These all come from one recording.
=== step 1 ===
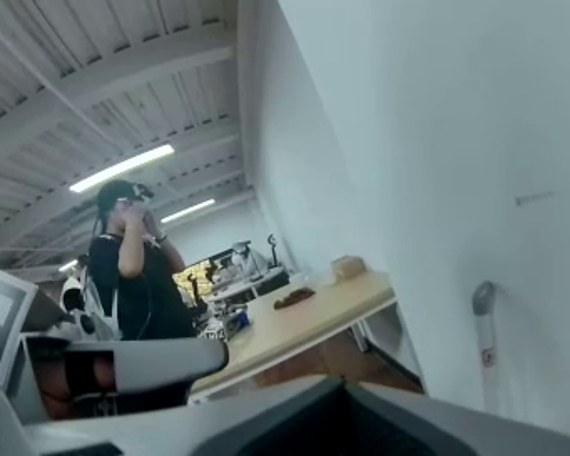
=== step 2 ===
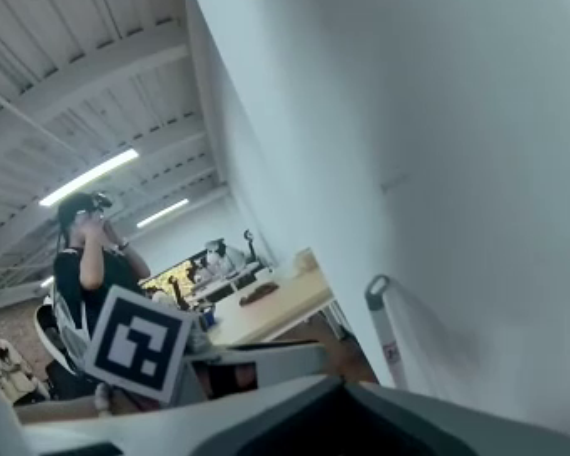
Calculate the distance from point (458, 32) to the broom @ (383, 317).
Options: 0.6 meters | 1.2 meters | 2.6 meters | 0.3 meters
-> 0.3 meters
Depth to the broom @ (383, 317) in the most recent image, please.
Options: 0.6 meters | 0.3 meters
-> 0.3 meters
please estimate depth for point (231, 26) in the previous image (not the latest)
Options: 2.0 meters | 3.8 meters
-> 2.0 meters
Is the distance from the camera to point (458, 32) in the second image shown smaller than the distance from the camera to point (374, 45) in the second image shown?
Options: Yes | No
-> Yes
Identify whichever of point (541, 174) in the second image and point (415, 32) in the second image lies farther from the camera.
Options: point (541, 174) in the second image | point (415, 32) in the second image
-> point (415, 32) in the second image
